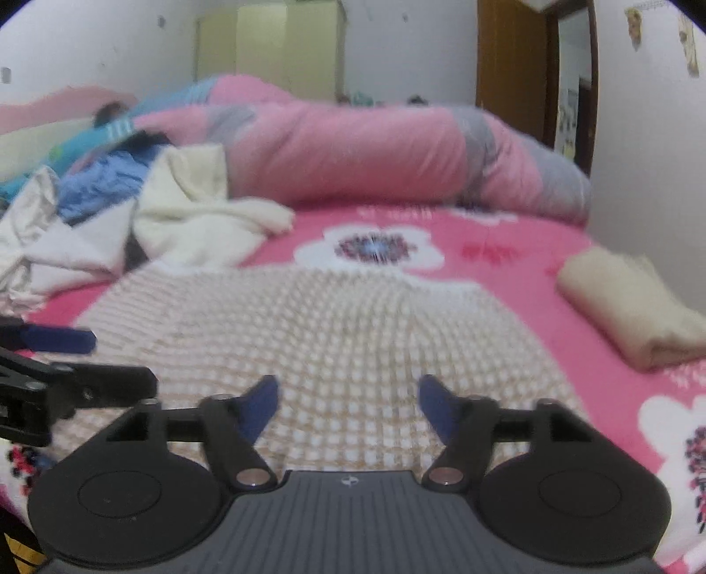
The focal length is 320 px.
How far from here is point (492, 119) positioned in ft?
2.57

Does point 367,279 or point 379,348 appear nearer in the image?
point 379,348

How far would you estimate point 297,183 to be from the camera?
0.69 metres

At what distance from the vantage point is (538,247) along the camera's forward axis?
60.2cm

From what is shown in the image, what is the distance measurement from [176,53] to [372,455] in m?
2.51

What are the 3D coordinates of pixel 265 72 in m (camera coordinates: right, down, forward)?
(-0.565, -1.551, 1.767)

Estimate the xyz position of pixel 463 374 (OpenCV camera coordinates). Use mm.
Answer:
(81, 50, 222)

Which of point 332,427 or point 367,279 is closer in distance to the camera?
point 332,427

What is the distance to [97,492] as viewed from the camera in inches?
1.60

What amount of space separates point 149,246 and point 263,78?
1.98m

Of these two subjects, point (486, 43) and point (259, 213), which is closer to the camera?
point (259, 213)

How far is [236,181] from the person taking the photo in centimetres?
65.7

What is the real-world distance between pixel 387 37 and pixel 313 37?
62.2 cm

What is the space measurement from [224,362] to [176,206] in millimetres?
396

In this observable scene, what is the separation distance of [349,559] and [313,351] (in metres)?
0.21

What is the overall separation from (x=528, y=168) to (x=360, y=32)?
205.4 cm

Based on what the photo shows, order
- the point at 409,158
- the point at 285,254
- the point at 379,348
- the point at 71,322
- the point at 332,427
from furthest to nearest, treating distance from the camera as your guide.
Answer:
the point at 409,158, the point at 285,254, the point at 71,322, the point at 379,348, the point at 332,427

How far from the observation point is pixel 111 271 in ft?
1.41

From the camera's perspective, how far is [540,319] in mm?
370

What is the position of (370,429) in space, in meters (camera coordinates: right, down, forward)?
(0.013, 0.079, 0.196)

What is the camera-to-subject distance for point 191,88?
0.82m

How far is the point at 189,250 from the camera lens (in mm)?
427

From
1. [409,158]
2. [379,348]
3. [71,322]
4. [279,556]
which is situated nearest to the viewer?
[279,556]
